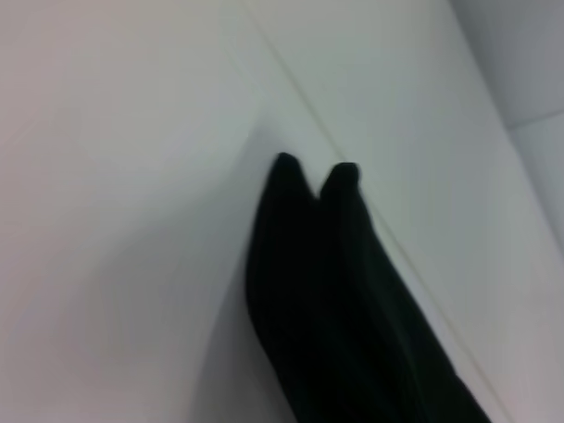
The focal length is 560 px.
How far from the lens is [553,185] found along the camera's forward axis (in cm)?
107.2

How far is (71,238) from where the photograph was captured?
0.177 m

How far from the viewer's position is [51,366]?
16.0cm

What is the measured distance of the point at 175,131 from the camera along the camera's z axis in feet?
0.764

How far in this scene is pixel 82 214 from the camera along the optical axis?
183 millimetres

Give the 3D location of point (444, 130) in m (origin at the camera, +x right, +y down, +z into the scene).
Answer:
(0.172, -0.087, 0.608)

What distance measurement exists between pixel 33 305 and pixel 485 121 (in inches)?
29.70

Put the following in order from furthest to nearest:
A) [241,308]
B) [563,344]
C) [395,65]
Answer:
[563,344], [395,65], [241,308]

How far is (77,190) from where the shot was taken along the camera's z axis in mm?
183

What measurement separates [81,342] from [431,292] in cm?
31.8

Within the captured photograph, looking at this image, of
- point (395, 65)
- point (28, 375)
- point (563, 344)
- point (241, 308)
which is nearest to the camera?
point (28, 375)

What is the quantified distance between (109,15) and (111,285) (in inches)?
4.19

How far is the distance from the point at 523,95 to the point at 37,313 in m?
0.978

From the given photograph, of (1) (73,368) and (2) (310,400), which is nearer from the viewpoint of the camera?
(1) (73,368)

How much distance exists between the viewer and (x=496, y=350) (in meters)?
0.543

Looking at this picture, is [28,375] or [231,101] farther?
[231,101]

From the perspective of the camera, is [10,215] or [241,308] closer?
[10,215]

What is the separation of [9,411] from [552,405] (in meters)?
0.679

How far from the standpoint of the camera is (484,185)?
695 millimetres

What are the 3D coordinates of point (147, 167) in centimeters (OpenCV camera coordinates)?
(-5.1, -1.7, 21.3)

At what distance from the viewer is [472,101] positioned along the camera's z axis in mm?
773

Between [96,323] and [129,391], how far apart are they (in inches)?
0.95

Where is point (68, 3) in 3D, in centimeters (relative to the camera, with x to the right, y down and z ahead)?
(-7.6, -7.4, 20.2)
